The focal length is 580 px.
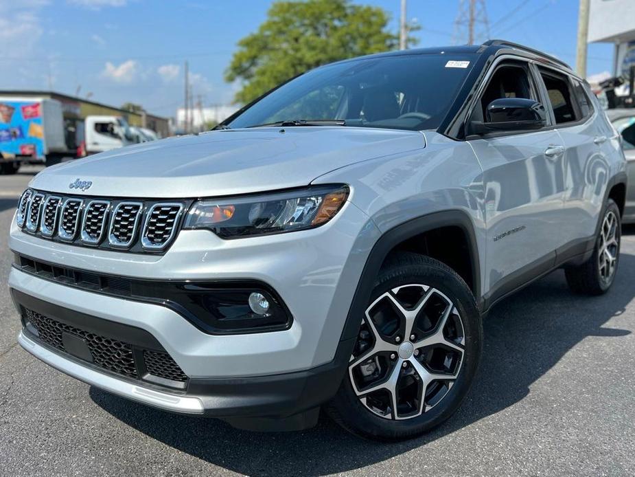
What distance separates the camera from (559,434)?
2.54 metres

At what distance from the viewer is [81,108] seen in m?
40.1

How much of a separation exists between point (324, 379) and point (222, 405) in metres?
0.36

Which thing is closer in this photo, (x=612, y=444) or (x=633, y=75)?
(x=612, y=444)

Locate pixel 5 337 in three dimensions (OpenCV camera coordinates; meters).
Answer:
(-2.04, 0.65, 3.79)

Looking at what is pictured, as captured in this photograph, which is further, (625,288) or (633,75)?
(633,75)

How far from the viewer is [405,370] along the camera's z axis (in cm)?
241

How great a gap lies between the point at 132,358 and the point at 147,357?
0.08 metres

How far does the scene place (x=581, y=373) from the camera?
126 inches

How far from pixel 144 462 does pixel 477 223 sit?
1.79m

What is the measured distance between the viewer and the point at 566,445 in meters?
2.45

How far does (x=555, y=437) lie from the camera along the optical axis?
252cm

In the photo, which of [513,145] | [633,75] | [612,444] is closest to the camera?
[612,444]

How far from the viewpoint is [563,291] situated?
4.89m

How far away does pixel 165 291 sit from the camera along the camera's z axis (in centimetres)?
197

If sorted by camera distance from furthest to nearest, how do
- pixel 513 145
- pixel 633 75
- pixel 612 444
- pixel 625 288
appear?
1. pixel 633 75
2. pixel 625 288
3. pixel 513 145
4. pixel 612 444

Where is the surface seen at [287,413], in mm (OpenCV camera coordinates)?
(-107, 617, 2045)

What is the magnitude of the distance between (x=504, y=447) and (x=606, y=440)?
46cm

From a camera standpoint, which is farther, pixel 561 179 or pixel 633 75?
pixel 633 75

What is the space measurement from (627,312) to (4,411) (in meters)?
4.11

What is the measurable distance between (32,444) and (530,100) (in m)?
2.75

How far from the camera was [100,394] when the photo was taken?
9.64ft

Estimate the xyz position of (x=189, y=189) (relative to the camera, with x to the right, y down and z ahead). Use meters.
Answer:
(-0.44, -0.17, 1.98)
